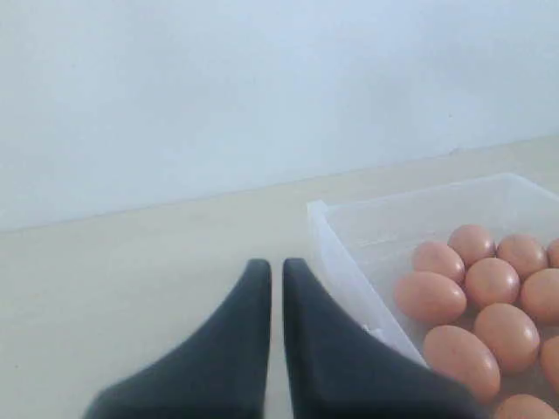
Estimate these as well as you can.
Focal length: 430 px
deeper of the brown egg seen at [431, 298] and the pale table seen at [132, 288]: pale table
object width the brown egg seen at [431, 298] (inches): 2.2
